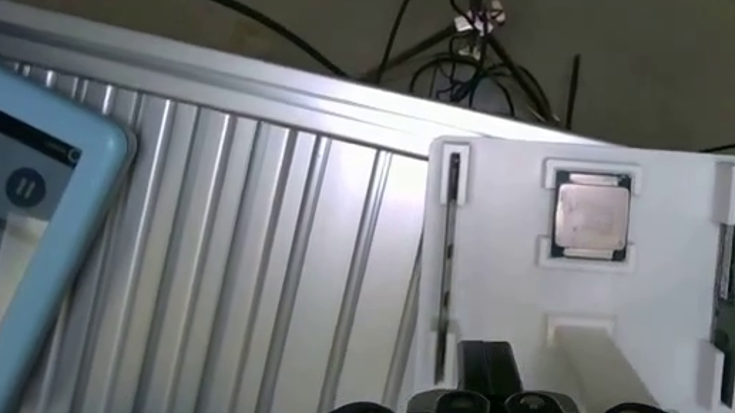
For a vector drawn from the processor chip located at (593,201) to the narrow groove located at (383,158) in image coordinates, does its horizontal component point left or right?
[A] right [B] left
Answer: B
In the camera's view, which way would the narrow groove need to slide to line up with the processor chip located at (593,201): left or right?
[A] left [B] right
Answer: B
